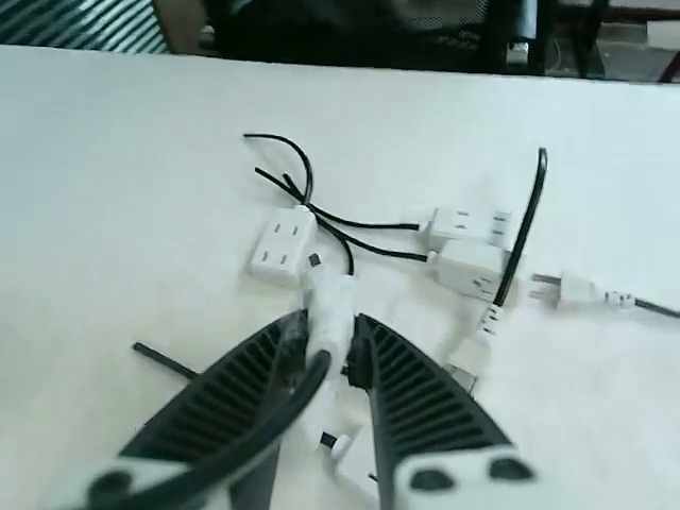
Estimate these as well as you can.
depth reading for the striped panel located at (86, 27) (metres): 0.768
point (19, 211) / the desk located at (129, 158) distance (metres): 0.090
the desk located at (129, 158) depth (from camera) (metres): 0.399
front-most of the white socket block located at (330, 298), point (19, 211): white socket block located at (330, 298)
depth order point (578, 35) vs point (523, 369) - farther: point (578, 35)
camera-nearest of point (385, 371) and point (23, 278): point (385, 371)
